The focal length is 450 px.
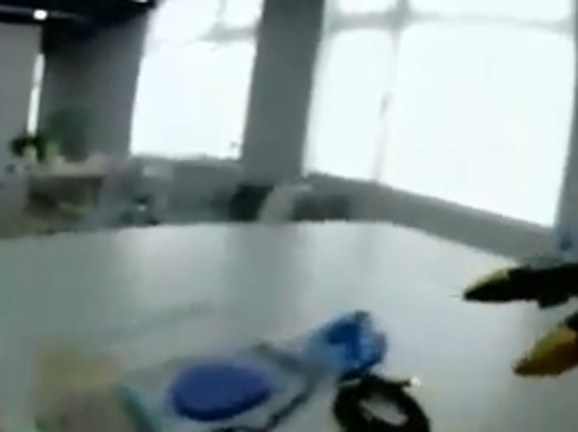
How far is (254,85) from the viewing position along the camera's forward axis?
3.532 meters

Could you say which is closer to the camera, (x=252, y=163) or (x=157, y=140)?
(x=252, y=163)

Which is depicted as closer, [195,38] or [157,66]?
[195,38]

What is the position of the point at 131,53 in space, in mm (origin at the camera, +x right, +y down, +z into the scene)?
(-1701, -1897, 4602)

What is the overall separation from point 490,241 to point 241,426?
91.95 inches

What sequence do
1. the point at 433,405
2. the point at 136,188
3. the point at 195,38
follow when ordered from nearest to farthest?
the point at 433,405, the point at 136,188, the point at 195,38

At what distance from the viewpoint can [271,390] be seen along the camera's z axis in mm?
425

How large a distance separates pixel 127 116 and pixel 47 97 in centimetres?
203.0

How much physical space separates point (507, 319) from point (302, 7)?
298.9 cm

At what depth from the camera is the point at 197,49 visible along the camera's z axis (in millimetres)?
3985

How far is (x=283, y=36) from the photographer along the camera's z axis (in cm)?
332.1

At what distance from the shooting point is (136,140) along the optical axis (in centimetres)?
463.7

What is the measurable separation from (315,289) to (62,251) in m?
0.545

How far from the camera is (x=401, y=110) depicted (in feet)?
9.083

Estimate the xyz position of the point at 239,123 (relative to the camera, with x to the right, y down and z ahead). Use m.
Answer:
(-0.398, -0.775, 3.640)

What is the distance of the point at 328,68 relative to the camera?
312.3cm

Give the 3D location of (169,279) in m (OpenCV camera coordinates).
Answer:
(-0.216, 0.110, 0.787)

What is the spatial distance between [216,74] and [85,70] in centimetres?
240.1

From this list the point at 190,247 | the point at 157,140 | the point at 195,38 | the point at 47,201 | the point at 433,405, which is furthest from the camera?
the point at 157,140

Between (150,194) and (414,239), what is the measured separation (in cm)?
186.0

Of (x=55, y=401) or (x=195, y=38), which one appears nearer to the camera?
(x=55, y=401)

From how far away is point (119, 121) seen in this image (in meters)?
4.700

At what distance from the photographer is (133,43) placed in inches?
180.72
